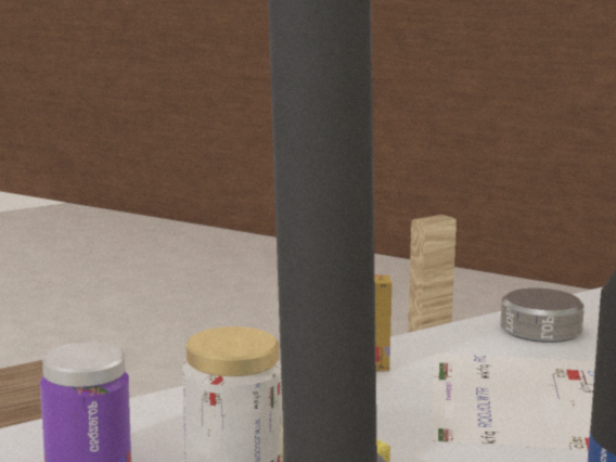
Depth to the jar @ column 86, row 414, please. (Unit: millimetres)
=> Approx. 877 millimetres
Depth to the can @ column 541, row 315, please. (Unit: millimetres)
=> Approx. 1218 millimetres
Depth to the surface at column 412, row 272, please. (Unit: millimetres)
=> Approx. 2437 millimetres
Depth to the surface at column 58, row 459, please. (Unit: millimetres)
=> Approx. 891 millimetres
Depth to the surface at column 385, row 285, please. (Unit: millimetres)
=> Approx. 1122 millimetres
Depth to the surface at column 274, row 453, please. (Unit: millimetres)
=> Approx. 865 millimetres
